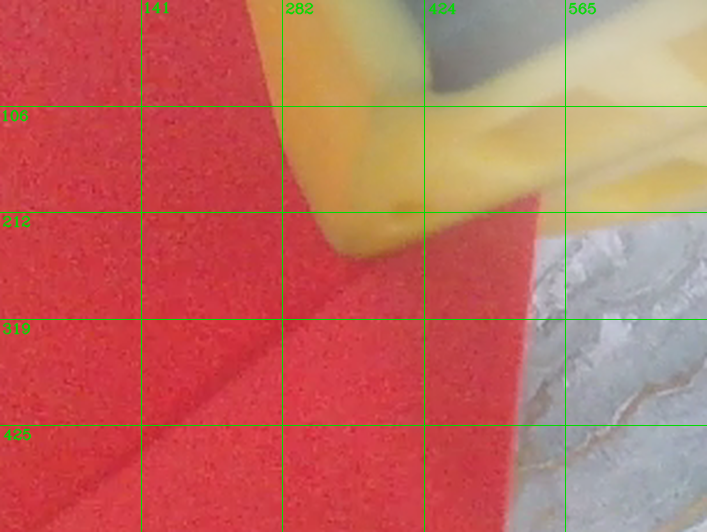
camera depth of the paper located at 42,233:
5.4 in
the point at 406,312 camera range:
5.0 in
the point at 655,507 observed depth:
5.2 in
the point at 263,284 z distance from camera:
5.2 in
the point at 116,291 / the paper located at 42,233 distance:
0.6 in
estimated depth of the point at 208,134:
5.5 in
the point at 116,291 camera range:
5.3 in
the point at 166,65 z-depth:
5.6 in
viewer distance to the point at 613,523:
5.1 in
